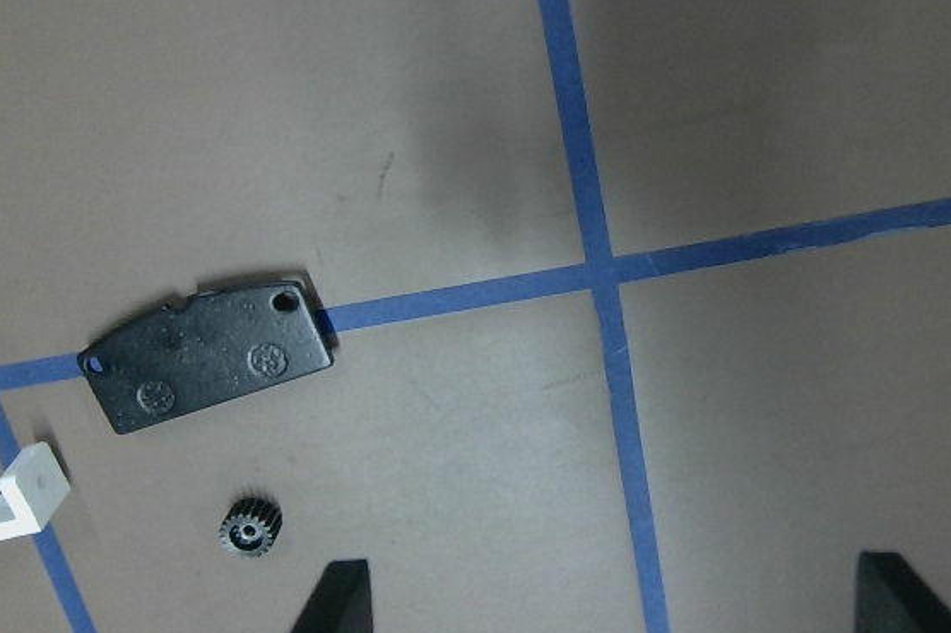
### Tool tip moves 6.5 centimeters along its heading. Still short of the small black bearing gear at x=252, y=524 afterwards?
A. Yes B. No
A

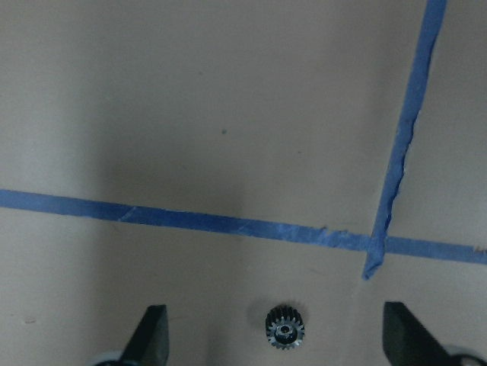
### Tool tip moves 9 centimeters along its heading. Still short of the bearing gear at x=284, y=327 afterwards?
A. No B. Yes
A

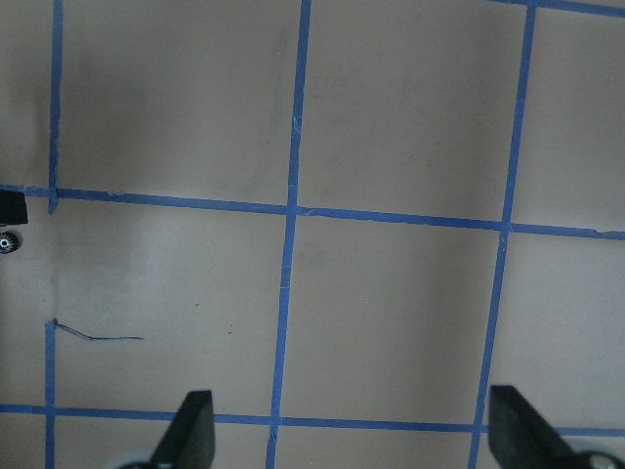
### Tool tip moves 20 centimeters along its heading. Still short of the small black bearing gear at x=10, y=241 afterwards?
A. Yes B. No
A

